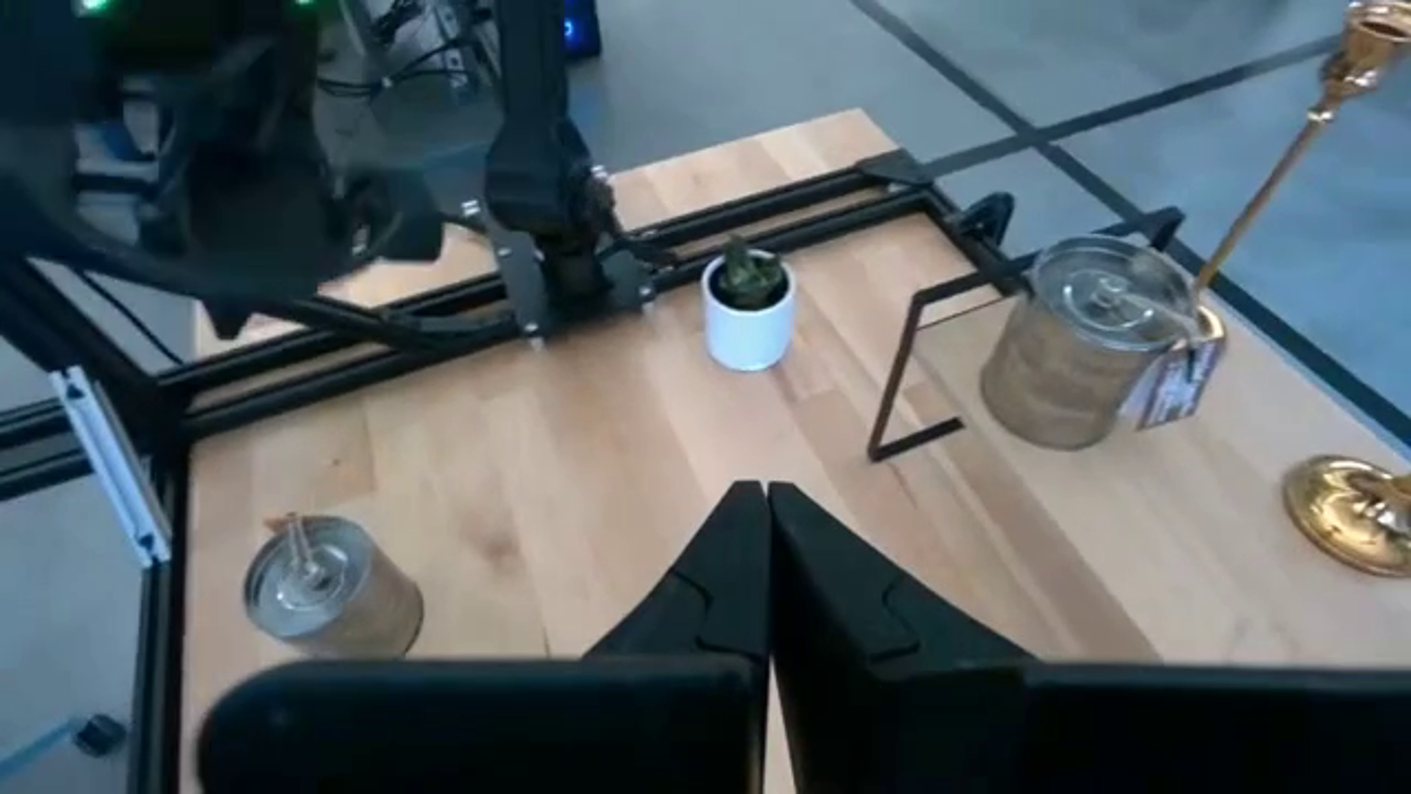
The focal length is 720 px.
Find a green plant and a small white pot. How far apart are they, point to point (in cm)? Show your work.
Green plant: pixel (752, 279), depth ≈ 57.9 cm
Small white pot: pixel (746, 334), depth ≈ 58.4 cm
Gap across the image ≈ 4.4 cm
Depth gap = 58.4 - 57.9 = 0.5 cm
Total distance = √(gap across the image² + depth gap²) = √(4.4² + 0.5²) = 4.4 cm
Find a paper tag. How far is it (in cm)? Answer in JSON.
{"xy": [1182, 367], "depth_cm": 33.3}
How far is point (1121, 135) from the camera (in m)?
2.21
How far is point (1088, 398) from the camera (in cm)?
34.3
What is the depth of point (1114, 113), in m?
2.28
